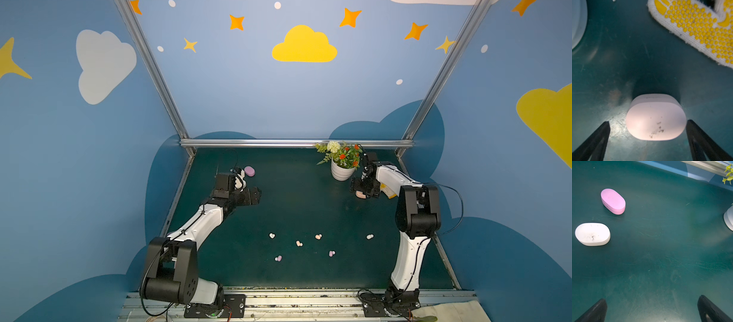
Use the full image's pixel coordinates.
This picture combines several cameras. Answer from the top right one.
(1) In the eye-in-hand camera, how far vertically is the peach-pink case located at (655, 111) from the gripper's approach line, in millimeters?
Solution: Around 19 mm up, I think.
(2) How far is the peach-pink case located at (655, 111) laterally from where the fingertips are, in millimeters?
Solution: 10 mm to the right, approximately.
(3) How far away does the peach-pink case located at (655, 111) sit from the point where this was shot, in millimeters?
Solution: 86 mm.
